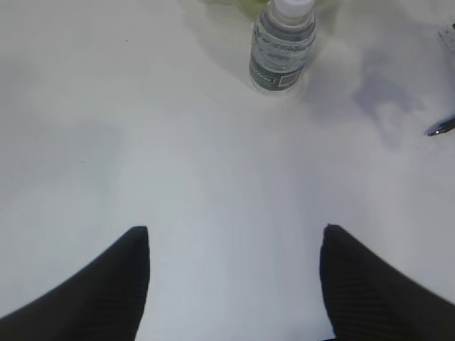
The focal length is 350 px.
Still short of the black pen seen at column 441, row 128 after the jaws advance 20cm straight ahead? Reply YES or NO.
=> YES
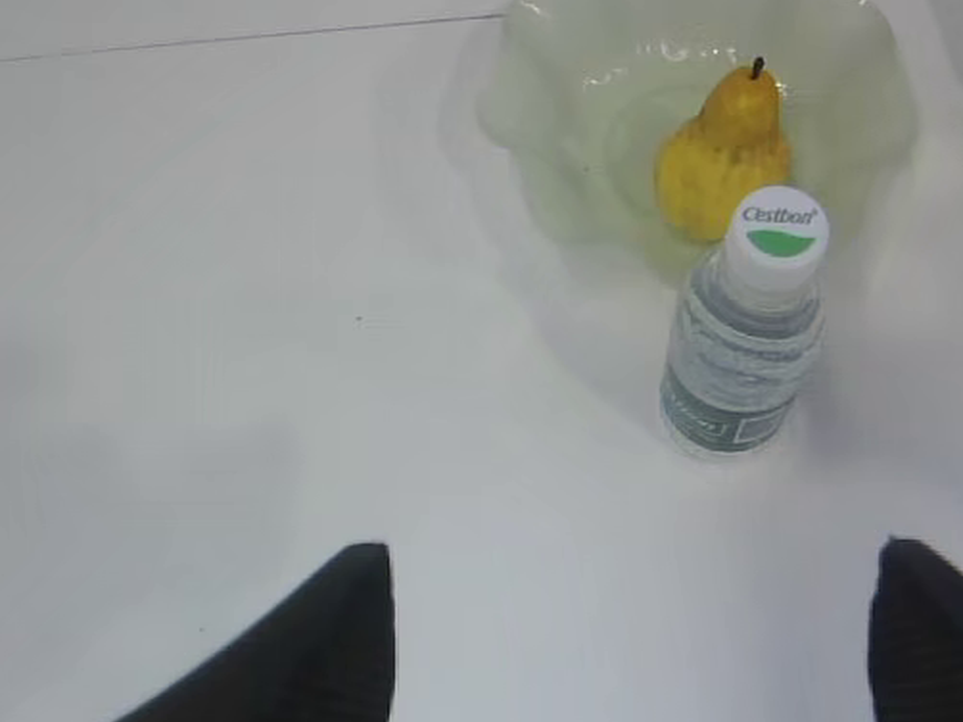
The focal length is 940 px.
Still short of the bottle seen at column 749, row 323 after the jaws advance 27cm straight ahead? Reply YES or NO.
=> NO
